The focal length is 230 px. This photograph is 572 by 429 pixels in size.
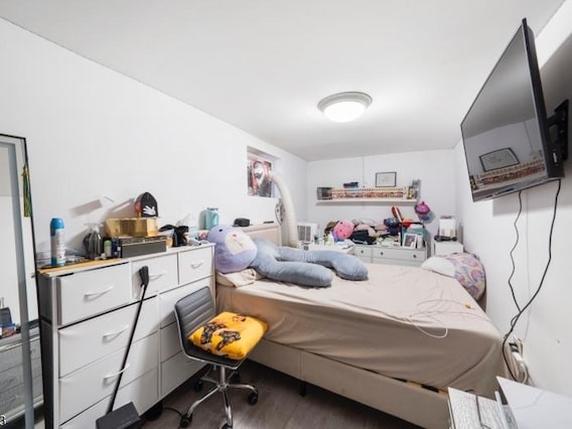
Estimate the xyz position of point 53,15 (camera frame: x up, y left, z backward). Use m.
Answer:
(1.01, 1.18, -1.09)

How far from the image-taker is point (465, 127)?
1.83m

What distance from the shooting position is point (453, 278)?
235 centimetres

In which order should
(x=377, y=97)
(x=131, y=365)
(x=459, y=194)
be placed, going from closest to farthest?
(x=131, y=365) → (x=377, y=97) → (x=459, y=194)

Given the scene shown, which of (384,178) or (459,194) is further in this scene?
(384,178)

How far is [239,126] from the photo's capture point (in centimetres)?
271

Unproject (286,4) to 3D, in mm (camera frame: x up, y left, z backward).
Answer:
(1003, 4, -1092)

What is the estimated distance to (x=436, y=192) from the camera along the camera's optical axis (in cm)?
407

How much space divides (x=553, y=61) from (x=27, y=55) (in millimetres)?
2717

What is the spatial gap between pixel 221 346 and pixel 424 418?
1.22 meters

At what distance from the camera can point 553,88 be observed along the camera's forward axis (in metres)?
1.17

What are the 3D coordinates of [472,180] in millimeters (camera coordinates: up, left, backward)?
(273, -1488, -1929)

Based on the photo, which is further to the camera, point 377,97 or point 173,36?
point 377,97

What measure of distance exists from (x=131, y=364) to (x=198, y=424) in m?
0.57

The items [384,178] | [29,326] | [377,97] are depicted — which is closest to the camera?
[29,326]

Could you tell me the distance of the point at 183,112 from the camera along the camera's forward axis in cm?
206

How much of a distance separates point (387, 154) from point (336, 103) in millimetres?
2695

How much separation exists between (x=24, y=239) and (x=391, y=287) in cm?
245

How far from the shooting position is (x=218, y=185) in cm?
246

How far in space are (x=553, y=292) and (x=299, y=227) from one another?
10.0 ft

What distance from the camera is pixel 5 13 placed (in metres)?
1.05

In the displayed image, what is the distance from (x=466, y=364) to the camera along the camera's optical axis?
49.6 inches
